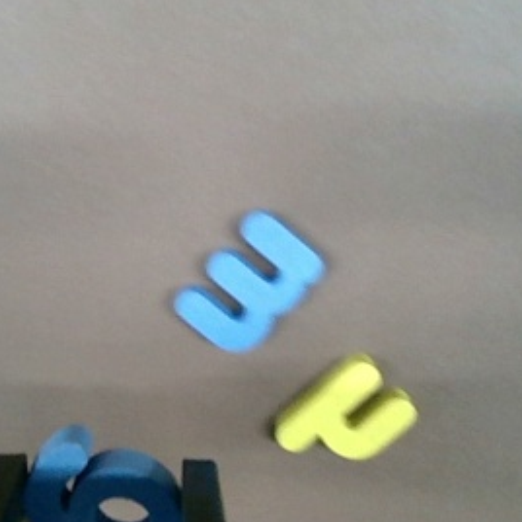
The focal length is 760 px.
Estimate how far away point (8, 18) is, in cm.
19.8
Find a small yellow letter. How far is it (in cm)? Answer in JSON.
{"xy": [347, 411], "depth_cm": 20.9}
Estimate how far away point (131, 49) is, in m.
0.197
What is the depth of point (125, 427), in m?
0.219
